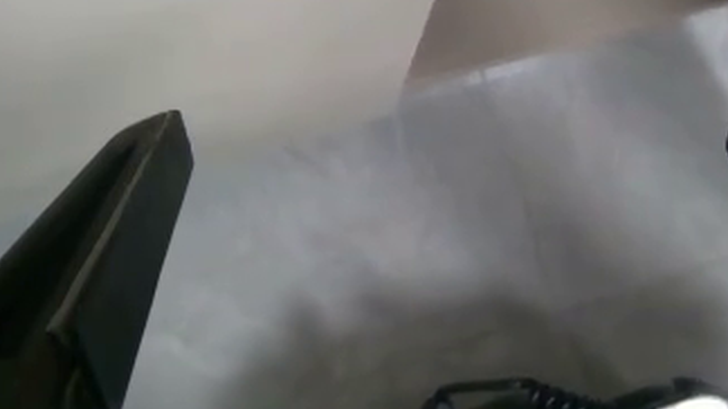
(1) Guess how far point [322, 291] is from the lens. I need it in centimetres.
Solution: Approx. 75.0 cm
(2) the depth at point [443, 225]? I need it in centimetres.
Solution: Approx. 76.7 cm
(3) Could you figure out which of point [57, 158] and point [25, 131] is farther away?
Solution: Point [57, 158]
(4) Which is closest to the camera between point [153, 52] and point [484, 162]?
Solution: Point [153, 52]
